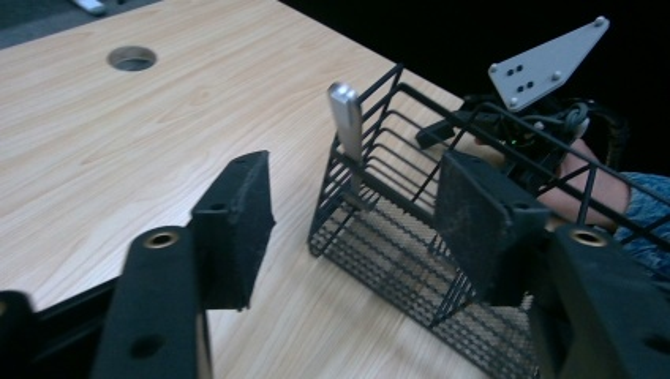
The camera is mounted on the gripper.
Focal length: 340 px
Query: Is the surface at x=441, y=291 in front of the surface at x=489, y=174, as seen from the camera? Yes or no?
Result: No.
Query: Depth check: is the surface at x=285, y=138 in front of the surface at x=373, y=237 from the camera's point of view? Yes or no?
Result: No.
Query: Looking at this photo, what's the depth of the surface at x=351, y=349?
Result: About 241 millimeters.
